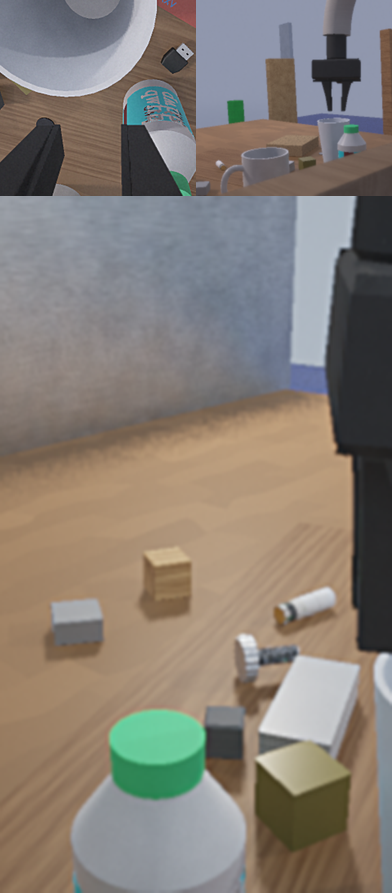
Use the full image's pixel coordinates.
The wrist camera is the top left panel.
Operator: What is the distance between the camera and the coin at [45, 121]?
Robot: 10.2 in
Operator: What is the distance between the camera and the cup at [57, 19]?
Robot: 6.6 in
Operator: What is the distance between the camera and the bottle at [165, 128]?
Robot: 6.1 in
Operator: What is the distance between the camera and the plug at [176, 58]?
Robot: 7.9 in
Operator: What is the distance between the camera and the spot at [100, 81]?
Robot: 4.2 in
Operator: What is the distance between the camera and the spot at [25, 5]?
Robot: 5.5 in
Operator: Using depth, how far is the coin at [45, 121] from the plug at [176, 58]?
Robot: 6.1 in
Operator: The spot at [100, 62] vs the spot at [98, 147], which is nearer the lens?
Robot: The spot at [100, 62]
